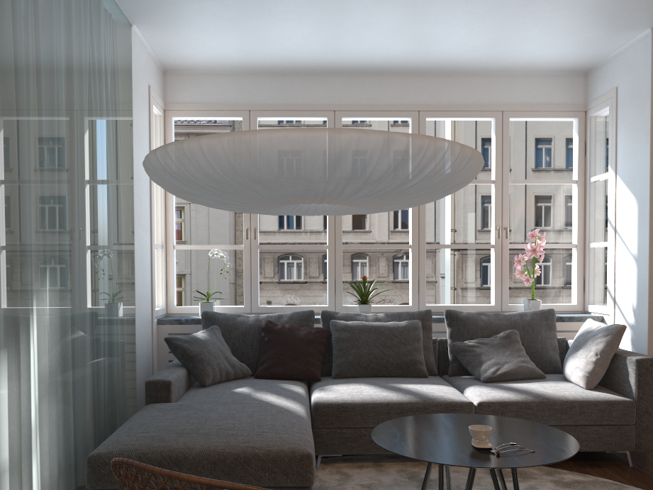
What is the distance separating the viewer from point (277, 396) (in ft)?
11.9

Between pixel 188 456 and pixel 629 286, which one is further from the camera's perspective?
pixel 629 286

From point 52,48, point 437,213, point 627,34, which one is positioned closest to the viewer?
point 52,48

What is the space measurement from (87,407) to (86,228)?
0.92 meters

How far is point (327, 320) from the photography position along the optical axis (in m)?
4.53

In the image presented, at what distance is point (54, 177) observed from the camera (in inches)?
111

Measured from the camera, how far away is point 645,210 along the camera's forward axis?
435cm

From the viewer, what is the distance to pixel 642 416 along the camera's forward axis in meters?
3.66

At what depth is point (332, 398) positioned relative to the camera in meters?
3.67

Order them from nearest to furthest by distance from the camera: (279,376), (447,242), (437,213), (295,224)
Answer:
(279,376)
(447,242)
(437,213)
(295,224)

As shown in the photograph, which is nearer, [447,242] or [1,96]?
[1,96]

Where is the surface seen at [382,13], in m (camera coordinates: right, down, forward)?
(0.35, -1.45, 4.07)

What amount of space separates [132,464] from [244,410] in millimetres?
1771

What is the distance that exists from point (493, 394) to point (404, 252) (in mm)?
55035

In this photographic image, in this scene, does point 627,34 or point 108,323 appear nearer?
point 108,323

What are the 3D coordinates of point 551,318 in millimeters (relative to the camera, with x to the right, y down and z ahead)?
(1654, 537, 4596)

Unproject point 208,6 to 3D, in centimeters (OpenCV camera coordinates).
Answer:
(-72, -145, 392)

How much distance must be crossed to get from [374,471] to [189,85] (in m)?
3.35

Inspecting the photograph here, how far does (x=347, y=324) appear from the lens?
4400mm

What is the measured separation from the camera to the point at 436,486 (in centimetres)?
329

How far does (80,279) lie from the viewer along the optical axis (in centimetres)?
311

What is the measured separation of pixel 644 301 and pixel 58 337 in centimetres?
373

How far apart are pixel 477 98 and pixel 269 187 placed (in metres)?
3.42
